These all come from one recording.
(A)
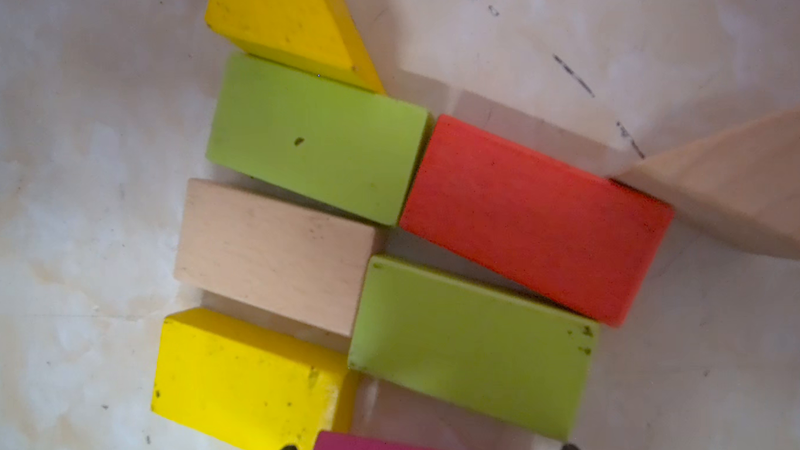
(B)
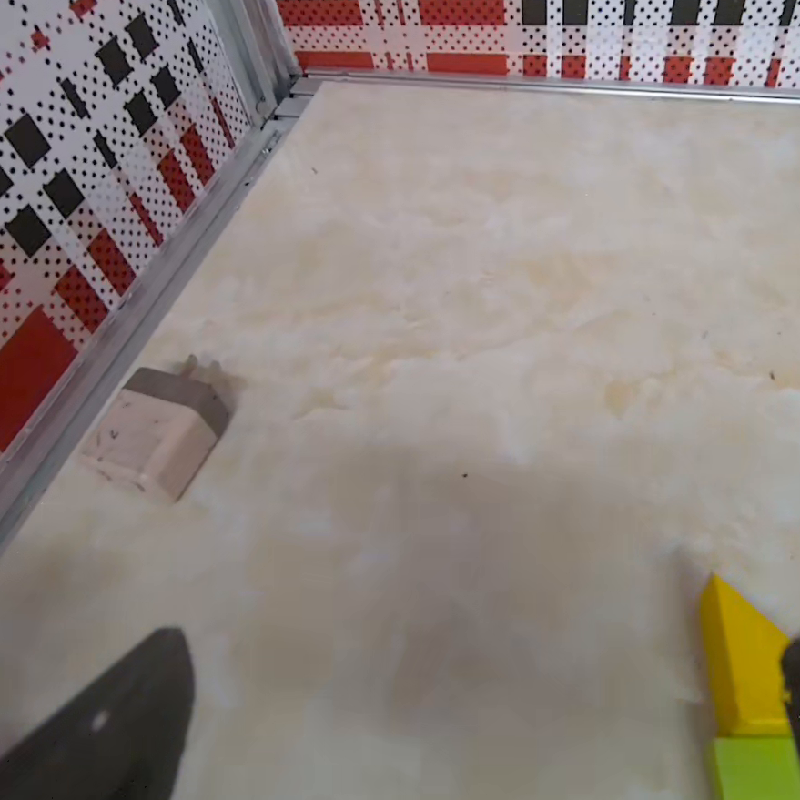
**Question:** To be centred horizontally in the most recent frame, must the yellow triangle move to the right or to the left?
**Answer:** left

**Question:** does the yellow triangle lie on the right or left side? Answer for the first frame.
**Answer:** left

